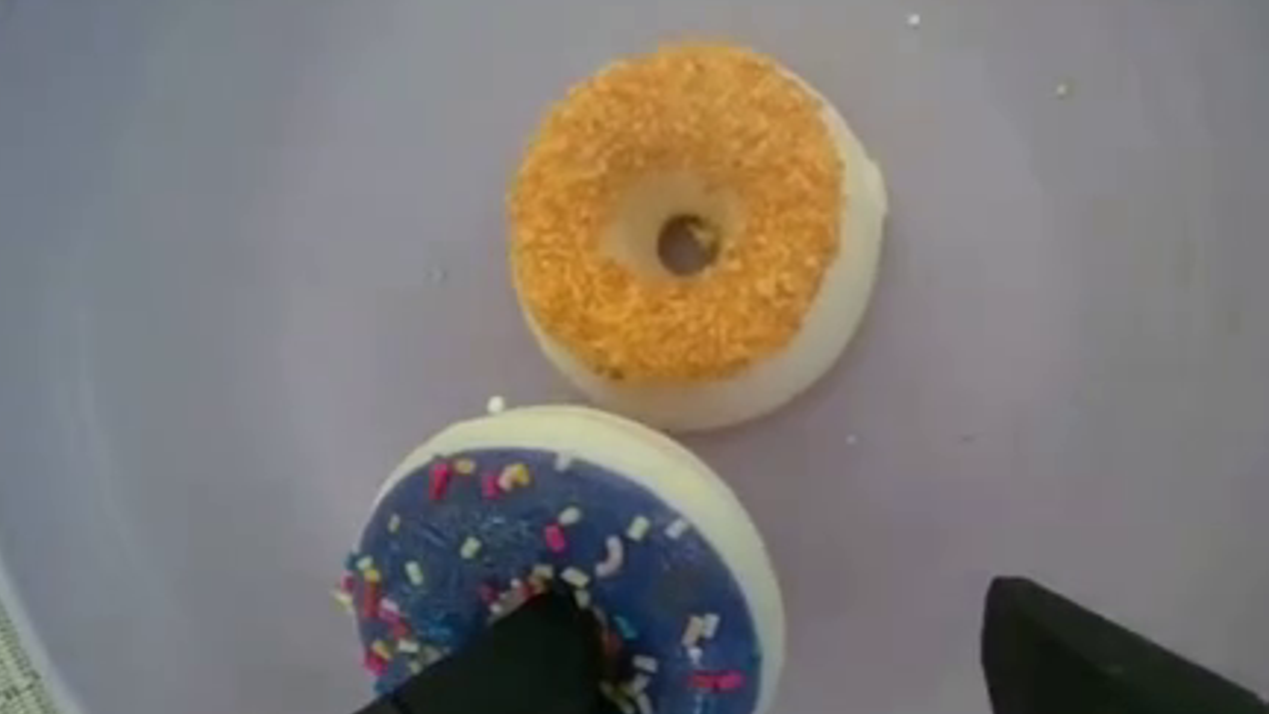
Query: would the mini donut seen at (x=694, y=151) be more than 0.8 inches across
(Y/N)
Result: Y
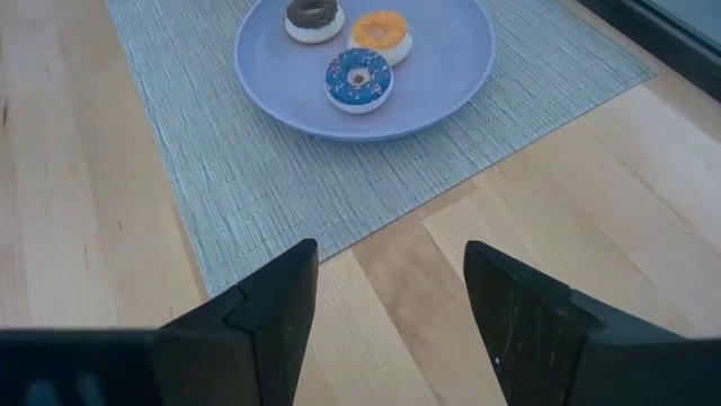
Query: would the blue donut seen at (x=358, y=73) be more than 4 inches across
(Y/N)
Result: N
